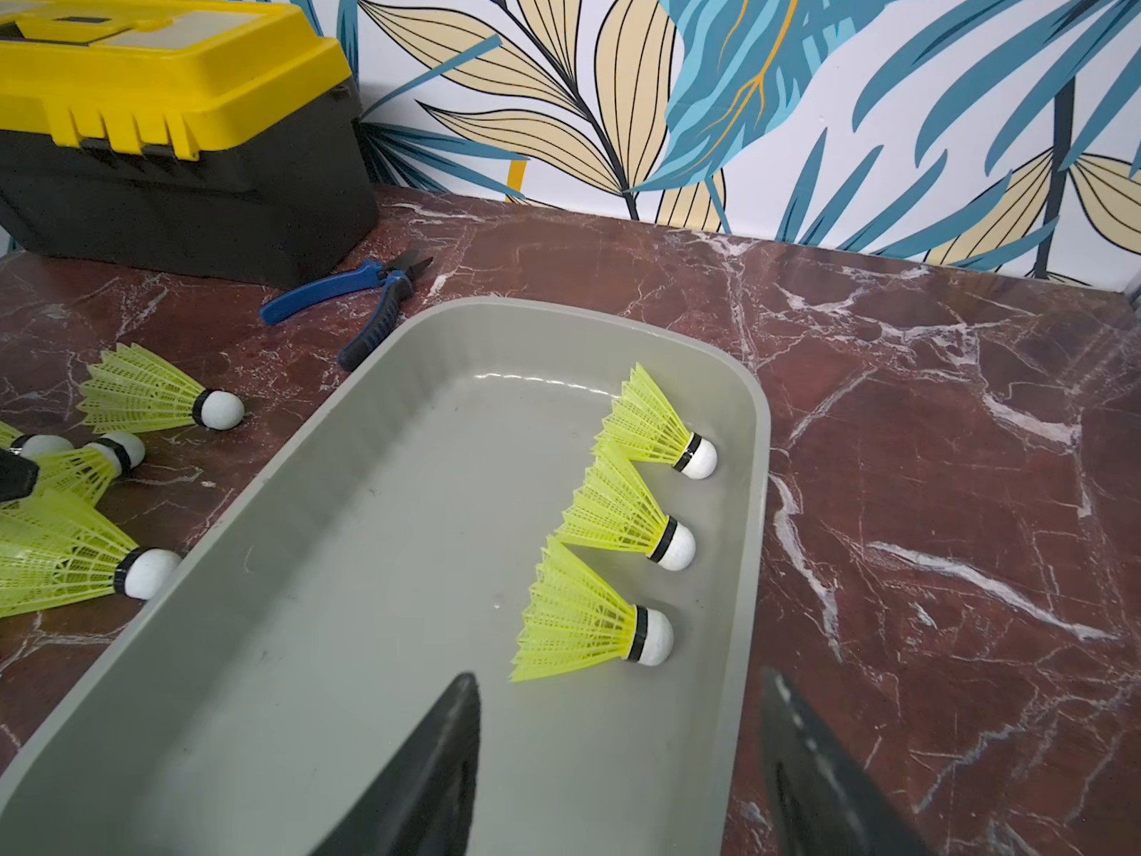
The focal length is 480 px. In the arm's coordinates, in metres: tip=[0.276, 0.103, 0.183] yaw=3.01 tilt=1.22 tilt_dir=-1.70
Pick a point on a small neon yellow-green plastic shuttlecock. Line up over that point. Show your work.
Small neon yellow-green plastic shuttlecock: pixel (645, 426)
Where the gripper would land: (616, 814)
Offset right in the picture ~ 0.017 m
Offset up in the picture ~ 0.180 m
Picture right, in the arm's axes = (cos(yaw), sin(yaw)) = (cos(3.01), sin(3.01)) = (-0.991, 0.131)
Picture up, in the arm's axes = (-sin(yaw), cos(yaw)) = (-0.131, -0.991)
Move = offset right * picture right + offset up * picture up = 0.017 * (-0.991, 0.131) + 0.180 * (-0.131, -0.991) = (-0.040, -0.176) m
Goal = tip + move = (0.276, 0.103) + (-0.040, -0.176) = (0.236, -0.073) m
Length of the move = sqrt((-0.040)**2 + (-0.176)**2) = 0.180 m
Lined up to begin with (within 0.02 m)? 0.180 >= 0.02, so no
